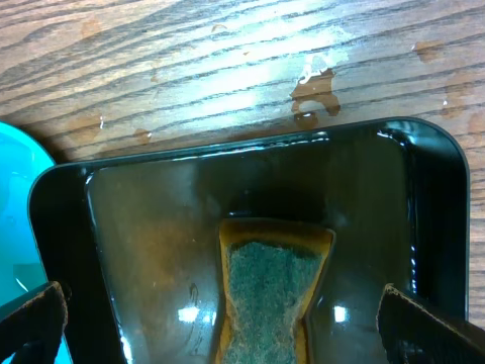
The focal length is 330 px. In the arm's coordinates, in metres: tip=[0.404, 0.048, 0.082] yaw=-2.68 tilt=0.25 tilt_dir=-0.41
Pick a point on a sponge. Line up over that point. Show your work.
Sponge: at (274, 278)
Going straight down, the gripper lands at: (246, 208)
Error right in the image ≈ 0.016 m
Error up in the image ≈ -0.024 m
Image right, in the arm's axes = (cos(yaw), sin(yaw)) = (cos(-2.68), sin(-2.68)) = (-0.895, -0.445)
Image up, in the arm's axes = (-sin(yaw), cos(yaw)) = (0.445, -0.895)
Move = error right × image right + error up × image up = 0.016 × (-0.895, -0.445) + (-0.024) × (0.445, -0.895) = (-0.025, 0.014) m
Target = tip + move = (0.404, 0.048) + (-0.025, 0.014) = (0.379, 0.062) m
Distance to move = √((-0.025)² + 0.014²) = 0.029 m
Already lined up (within 0.02 m)? 0.029 ≥ 0.02, so no
